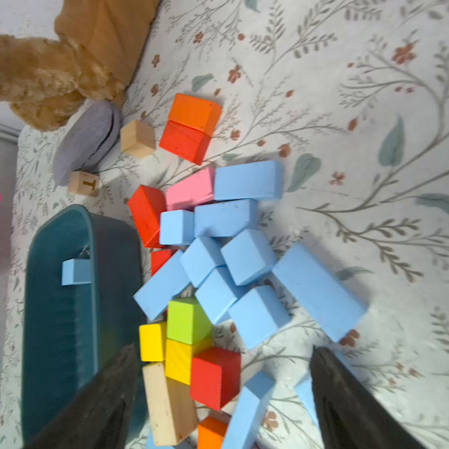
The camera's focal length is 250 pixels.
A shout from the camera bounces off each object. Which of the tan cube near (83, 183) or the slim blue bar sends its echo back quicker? the slim blue bar
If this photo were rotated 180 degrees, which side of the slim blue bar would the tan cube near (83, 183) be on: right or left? right
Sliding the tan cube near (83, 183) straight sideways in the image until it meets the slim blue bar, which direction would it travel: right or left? right
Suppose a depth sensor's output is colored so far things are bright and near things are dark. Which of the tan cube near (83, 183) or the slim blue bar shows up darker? the slim blue bar
